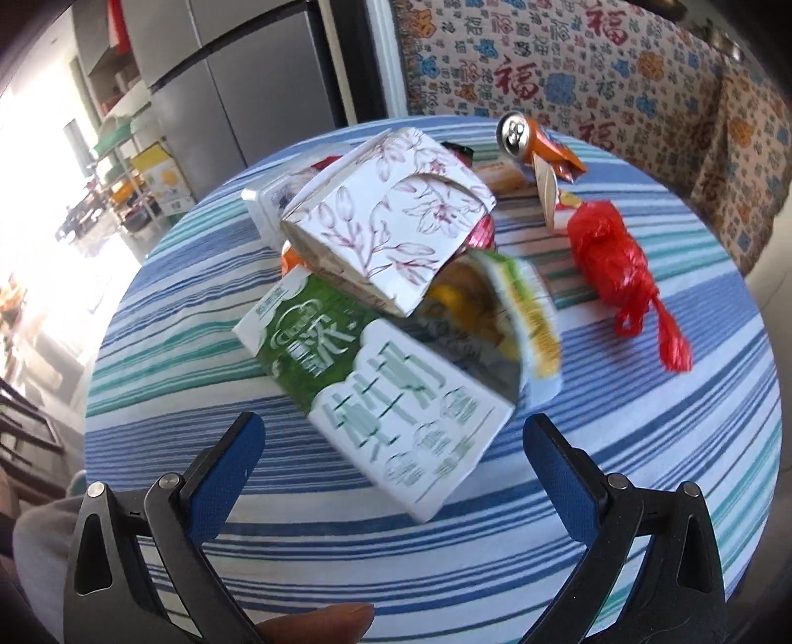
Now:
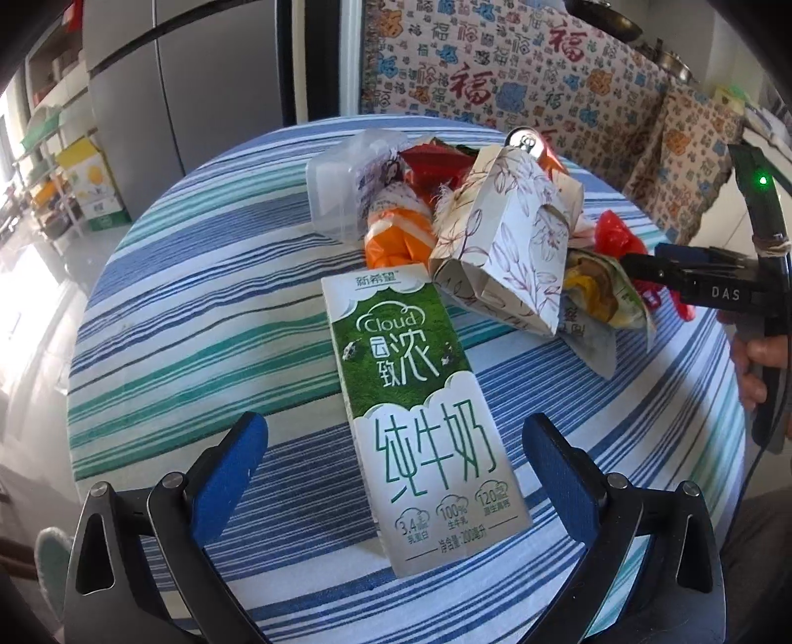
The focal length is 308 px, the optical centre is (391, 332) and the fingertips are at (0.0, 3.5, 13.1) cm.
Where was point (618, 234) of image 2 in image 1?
[597, 224]
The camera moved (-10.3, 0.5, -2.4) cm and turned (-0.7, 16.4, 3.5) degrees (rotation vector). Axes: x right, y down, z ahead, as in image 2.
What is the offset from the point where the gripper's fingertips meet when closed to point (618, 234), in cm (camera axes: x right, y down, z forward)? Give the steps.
Same point in image 1: (597, 224)
Lens distortion: too large to triangulate
Depth: about 18.4 cm
Right of the camera: about 17.8 cm
Down from the camera: about -7.7 cm
From the fingertips = (right, down, depth) - fingertips = (17.8, -7.7, 18.4) - (0.0, 3.5, 13.1) = (17.8, -11.2, 5.3) cm
Would closing now pinch that exact spot? no
